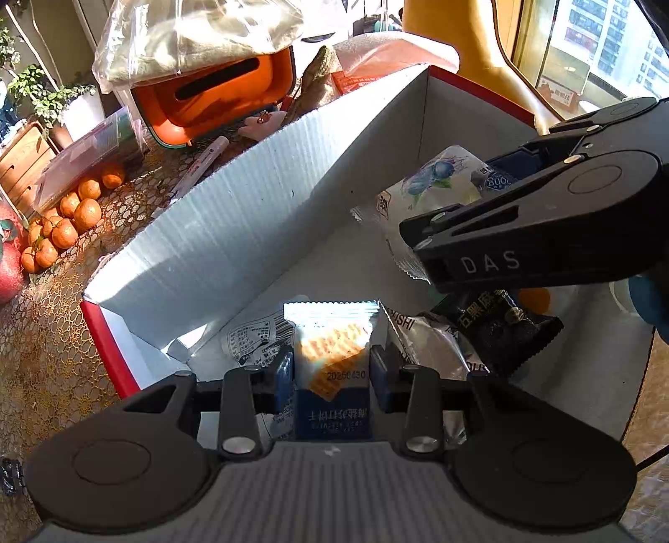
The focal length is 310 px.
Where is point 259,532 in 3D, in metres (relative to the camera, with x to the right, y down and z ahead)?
(-0.011, 0.040, 0.036)

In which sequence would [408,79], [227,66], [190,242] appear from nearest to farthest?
[190,242]
[408,79]
[227,66]

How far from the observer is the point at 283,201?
187mm

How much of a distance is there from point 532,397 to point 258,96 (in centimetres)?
38.6

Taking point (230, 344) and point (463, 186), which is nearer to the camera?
point (463, 186)

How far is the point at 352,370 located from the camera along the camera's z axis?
12.8 cm

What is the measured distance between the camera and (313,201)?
208 millimetres

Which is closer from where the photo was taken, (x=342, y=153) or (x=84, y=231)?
(x=342, y=153)

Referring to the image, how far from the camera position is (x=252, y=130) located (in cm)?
32.1

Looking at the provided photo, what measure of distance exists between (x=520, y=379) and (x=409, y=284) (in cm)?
10.7

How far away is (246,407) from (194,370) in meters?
0.15

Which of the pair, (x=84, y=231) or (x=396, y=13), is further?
(x=396, y=13)

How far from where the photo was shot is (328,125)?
6.81 inches

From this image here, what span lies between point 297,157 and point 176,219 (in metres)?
0.08

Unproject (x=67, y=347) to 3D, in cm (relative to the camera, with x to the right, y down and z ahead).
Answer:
(-25.9, 6.8, 22.0)

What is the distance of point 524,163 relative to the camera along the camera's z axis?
0.462 ft

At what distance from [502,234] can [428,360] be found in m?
0.09

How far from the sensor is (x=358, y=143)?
203 millimetres

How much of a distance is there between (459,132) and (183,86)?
279 millimetres

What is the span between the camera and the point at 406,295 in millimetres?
219

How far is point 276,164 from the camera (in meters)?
0.16

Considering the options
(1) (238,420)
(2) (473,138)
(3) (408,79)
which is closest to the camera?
(1) (238,420)

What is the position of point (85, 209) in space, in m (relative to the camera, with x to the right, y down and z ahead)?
(-0.286, -0.079, 0.275)
